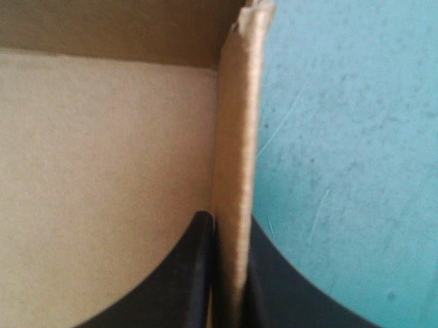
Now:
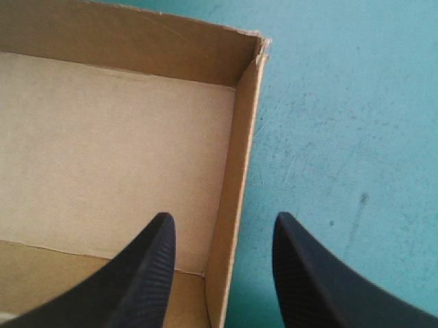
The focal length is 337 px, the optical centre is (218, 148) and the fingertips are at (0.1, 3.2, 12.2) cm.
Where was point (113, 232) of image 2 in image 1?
out of view
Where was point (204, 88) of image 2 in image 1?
[160, 73]
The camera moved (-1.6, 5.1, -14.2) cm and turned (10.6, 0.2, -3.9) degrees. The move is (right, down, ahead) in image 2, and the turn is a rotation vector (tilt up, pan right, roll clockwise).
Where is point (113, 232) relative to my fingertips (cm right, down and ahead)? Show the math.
In image 1: out of view, so can't triangulate
Depth by eye: about 28.8 cm
Right of the camera = (x - centre x) * depth / focal length = (113 - 218) * 28.8 / 337 = -9.0 cm
Down from the camera = (y - centre y) * depth / focal length = (232 - 148) * 28.8 / 337 = 7.2 cm
Offset = (right, down, depth) - fingertips = (-9.0, 7.2, 28.8) - (0.1, 3.2, 12.2) = (-9.1, 4.0, 16.6) cm
Between the fingers? no
